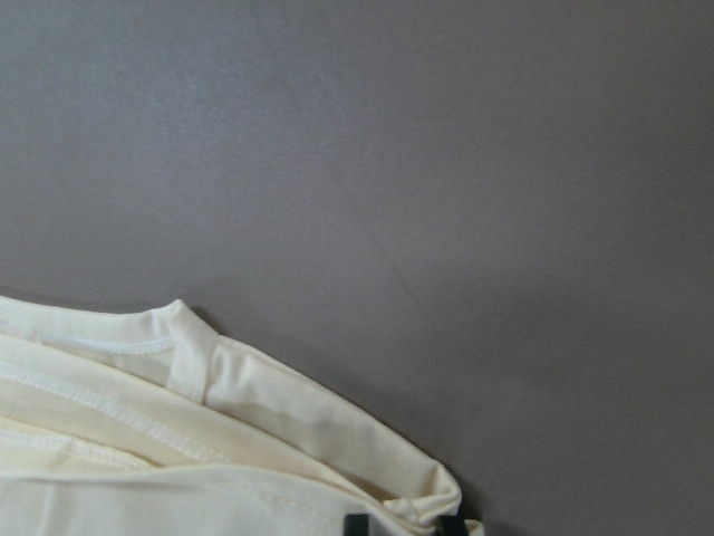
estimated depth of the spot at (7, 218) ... 229 mm
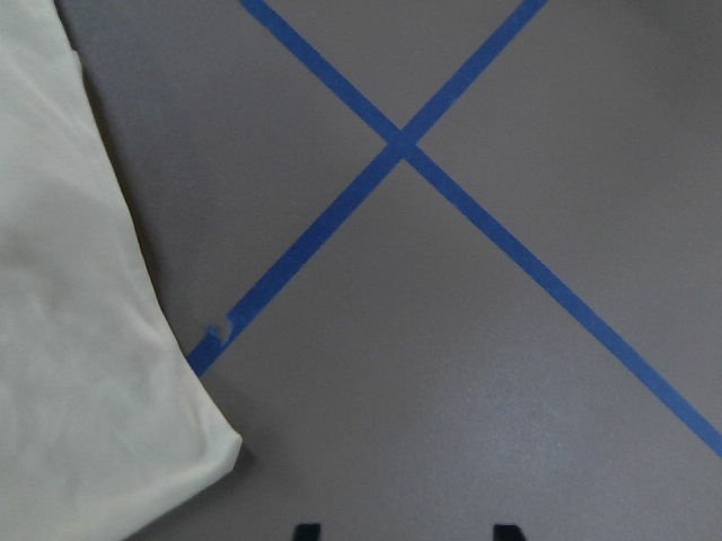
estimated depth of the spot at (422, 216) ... 255 mm
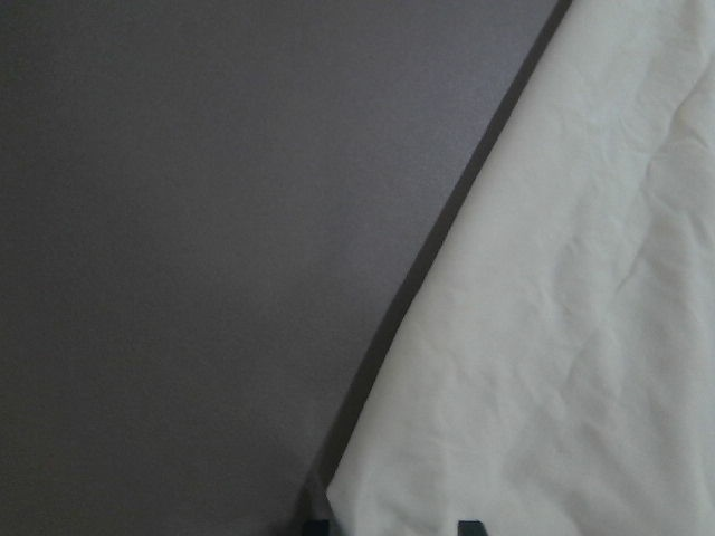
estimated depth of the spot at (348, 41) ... 169 mm
